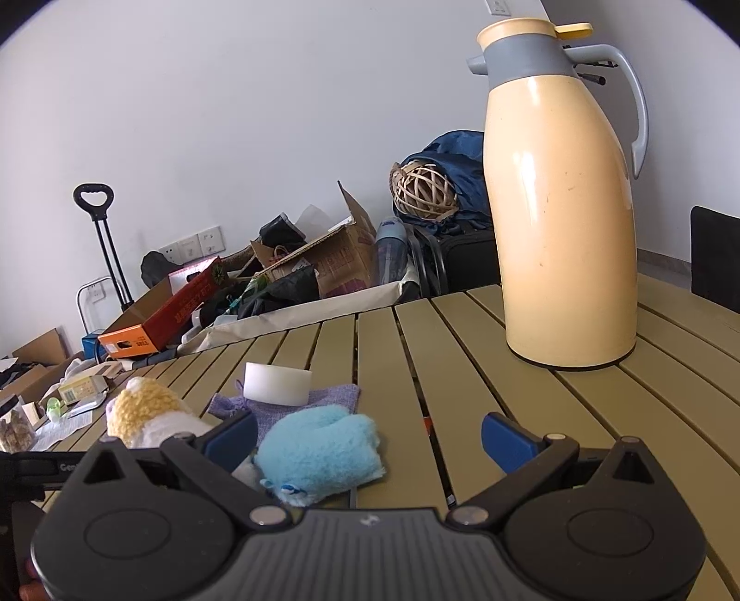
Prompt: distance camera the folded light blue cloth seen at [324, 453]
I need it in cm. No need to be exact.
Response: The folded light blue cloth seen at [324, 453] sits about 20 cm away.

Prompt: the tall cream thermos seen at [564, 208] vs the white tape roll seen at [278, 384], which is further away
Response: The white tape roll, it's more distant.

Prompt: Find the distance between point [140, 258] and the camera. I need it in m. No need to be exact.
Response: I'd say 1.04 m.

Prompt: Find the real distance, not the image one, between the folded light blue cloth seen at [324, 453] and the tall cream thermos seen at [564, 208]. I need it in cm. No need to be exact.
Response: Best guess: 24 cm.

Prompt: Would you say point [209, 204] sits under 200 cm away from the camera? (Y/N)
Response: Y

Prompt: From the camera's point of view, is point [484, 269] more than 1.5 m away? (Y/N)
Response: N

